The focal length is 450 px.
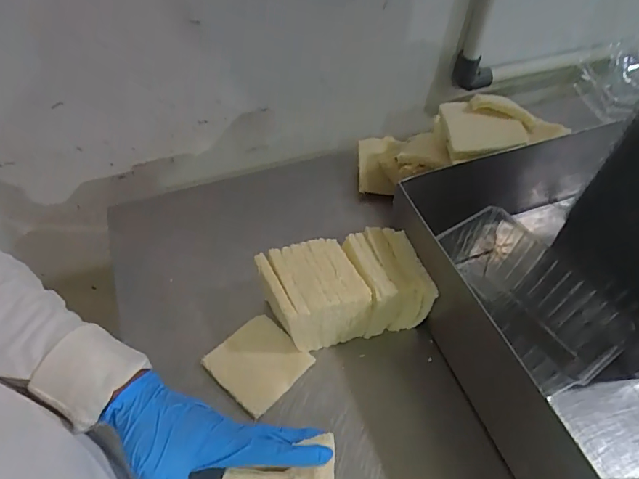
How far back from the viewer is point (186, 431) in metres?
0.379

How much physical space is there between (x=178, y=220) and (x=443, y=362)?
0.439 metres

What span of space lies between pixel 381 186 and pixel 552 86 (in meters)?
0.536

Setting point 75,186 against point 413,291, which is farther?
point 75,186

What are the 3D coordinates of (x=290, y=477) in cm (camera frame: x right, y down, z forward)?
(-2.5, 19.9, 37.2)

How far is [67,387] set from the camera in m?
0.359

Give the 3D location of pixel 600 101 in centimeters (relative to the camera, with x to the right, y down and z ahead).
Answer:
(50.2, -24.7, 79.5)

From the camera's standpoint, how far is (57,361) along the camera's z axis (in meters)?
0.361

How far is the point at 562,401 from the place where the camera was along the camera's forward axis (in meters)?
0.503

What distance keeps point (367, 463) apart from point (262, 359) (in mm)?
158

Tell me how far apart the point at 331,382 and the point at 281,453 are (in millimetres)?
167

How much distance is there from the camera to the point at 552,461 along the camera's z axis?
1.458ft

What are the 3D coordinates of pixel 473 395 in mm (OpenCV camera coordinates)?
(177, 180, 515)

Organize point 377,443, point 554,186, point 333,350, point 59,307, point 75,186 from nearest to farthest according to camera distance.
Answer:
1. point 59,307
2. point 377,443
3. point 333,350
4. point 554,186
5. point 75,186

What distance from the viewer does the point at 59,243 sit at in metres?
0.834

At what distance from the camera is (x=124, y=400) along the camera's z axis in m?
0.370

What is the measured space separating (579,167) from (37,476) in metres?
0.680

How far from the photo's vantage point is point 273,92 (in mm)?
748

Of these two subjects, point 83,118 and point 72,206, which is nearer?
point 83,118

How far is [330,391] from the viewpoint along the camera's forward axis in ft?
1.692

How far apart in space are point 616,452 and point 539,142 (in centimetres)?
35.9

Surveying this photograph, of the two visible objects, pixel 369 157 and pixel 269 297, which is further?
pixel 369 157

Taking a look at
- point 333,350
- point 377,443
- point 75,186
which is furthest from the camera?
point 75,186
